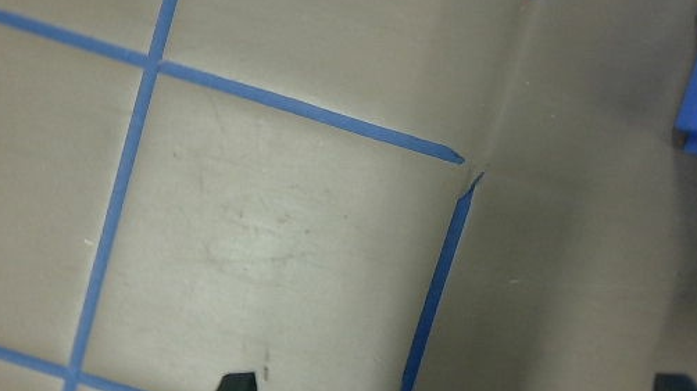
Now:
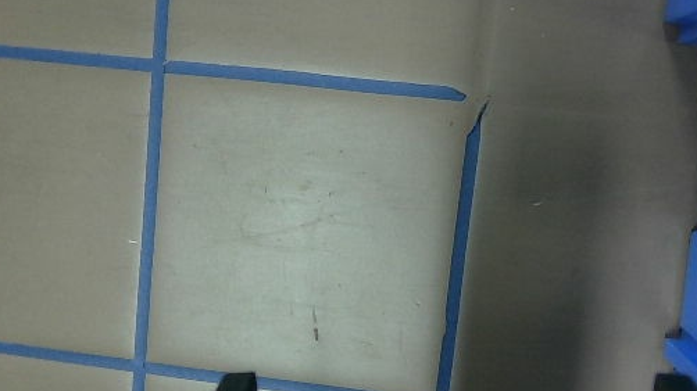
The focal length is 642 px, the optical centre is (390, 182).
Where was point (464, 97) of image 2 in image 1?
[462, 161]
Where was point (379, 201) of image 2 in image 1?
[357, 249]
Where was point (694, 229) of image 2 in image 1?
[663, 336]
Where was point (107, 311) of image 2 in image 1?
[47, 309]
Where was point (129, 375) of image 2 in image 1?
[60, 382]
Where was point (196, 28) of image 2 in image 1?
[200, 35]
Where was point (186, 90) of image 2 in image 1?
[177, 95]
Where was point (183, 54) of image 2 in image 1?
[182, 57]
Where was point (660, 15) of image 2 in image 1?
[671, 120]
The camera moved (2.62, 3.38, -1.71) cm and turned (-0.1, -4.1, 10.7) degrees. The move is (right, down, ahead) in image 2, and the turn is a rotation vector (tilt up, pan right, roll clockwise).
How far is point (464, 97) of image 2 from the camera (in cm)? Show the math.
Same point in image 1: (462, 161)
Lens distortion: small
With the camera's turn undone = (462, 161) rotated by (0.1, 4.1, -10.7) degrees = (503, 142)
Disparity in y = 142 - 97 = 45 px
Pixels from centre = 142 - 182 = -40 px
Depth = (focal length * move down - pixels from centre * move ahead) / disparity = (642 * 3.38 - (-40) * (-1.71)) / 45 = (2169.96 - 68.4) / 45 = 2101.56 / 45 = 46.7 cm
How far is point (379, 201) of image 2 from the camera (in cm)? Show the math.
Same point in image 1: (357, 249)
Lens distortion: small
With the camera's turn undone = (357, 249) rotated by (0.1, 4.1, -10.7) degrees = (416, 249)
Disparity in y = 249 - 201 = 48 px
Pixels from centre = 249 - 182 = 67 px
Depth = (focal length * move down - pixels from centre * move ahead) / disparity = (642 * 3.38 - 67 * (-1.71)) / 48 = (2169.96 - (-114.57)) / 48 = 2284.53 / 48 = 47.6 cm
